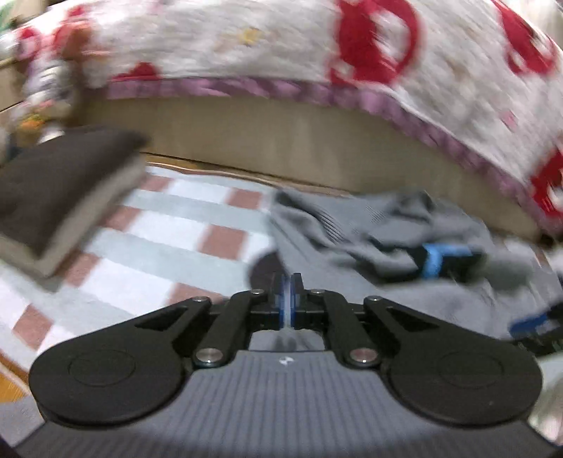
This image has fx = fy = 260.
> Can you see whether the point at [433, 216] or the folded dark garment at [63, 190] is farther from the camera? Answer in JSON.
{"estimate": "point at [433, 216]"}
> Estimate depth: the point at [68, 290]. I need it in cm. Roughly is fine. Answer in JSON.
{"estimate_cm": 28}
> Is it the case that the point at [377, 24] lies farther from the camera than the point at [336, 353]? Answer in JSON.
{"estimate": true}
